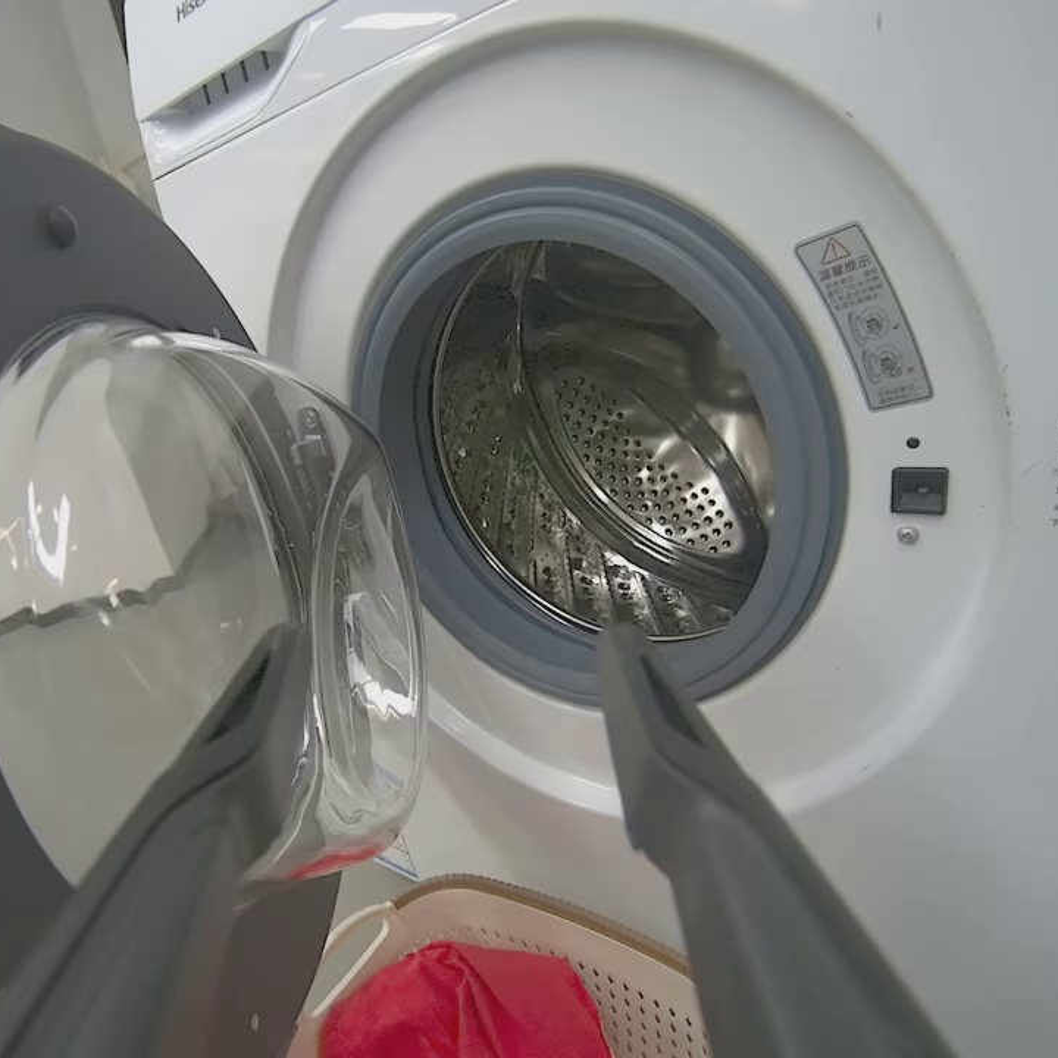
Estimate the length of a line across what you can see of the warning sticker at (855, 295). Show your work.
Physical span ≈ 8.0 cm
Edge pixels: (827, 234), (907, 403)
Span in the image = √((907 − 827)² + (403 − 234)²) = 187 px
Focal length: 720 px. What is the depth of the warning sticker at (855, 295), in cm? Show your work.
Distance from the camera = focal length × physical span ÷ span in the image = 720 × 8.0 ÷ 187 = 30.8 cm
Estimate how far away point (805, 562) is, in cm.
35.7
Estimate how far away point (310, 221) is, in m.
0.461
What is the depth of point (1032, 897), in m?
0.330
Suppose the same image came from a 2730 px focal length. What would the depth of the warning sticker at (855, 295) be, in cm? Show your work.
Distance from the camera = focal length × physical span ÷ span in the image = 2730 × 8.0 ÷ 187 = 116.8 cm
